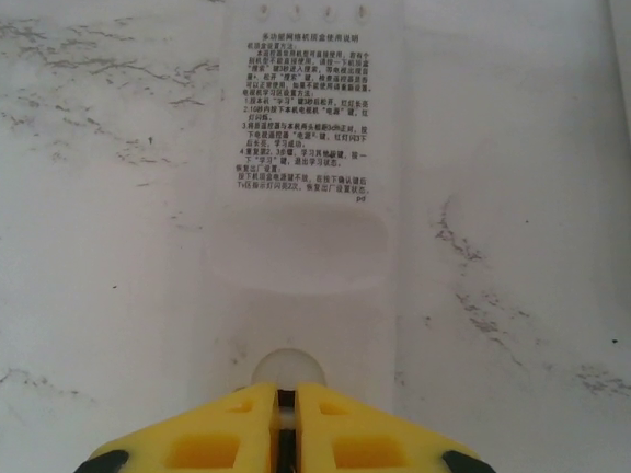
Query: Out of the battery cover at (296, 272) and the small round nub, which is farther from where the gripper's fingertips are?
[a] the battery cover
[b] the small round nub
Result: a
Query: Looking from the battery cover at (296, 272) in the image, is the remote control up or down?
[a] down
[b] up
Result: b
